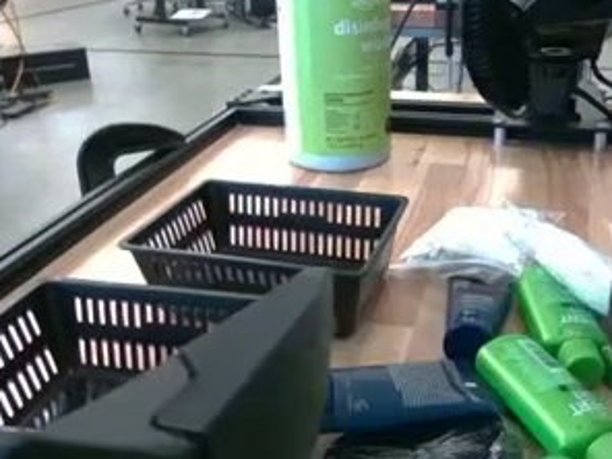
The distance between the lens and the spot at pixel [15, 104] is 408.1 cm.
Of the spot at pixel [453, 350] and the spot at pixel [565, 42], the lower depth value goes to the spot at pixel [453, 350].
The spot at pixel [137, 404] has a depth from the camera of 6.9 cm.
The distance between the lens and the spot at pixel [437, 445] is 31.2 cm.
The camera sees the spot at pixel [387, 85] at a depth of 65.9 cm.
